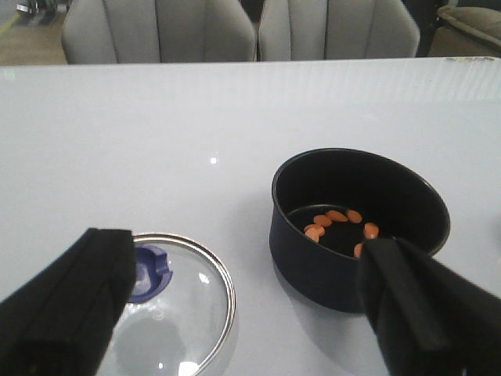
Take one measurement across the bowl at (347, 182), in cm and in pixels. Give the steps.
Physical size ≈ 17.4 cm
Edge pixels: (280, 271), (408, 168)
Size in pixels = √((408 − 280)² + (271 − 168)²) = 164 px
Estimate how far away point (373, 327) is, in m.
0.09
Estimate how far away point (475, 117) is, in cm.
72.1
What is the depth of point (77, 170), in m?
0.52
